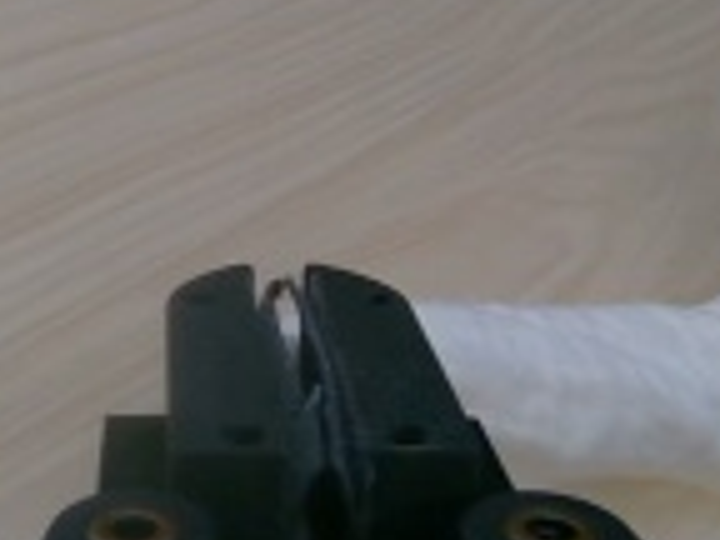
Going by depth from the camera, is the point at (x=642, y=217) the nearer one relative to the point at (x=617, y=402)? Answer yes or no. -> no
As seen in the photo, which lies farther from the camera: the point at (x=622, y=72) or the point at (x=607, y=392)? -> the point at (x=622, y=72)
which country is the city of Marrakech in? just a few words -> Morocco
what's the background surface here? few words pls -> light wood-grain surface
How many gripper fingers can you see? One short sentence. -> There are two gripper fingers.
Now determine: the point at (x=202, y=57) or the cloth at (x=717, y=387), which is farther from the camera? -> the point at (x=202, y=57)
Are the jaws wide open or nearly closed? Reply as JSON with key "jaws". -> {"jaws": "nearly closed"}
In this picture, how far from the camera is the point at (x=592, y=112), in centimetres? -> about 36.6 centimeters
